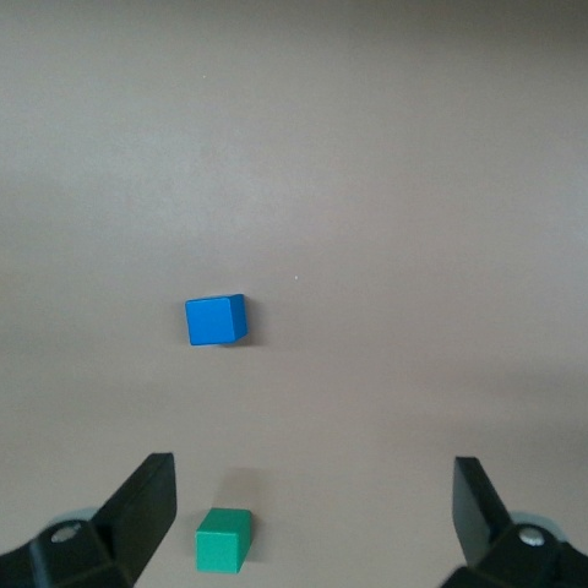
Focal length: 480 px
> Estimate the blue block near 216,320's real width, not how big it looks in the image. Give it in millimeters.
64 mm
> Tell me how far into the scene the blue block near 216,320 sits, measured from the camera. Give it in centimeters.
50.1 cm
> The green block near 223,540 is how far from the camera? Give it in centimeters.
52.6 cm
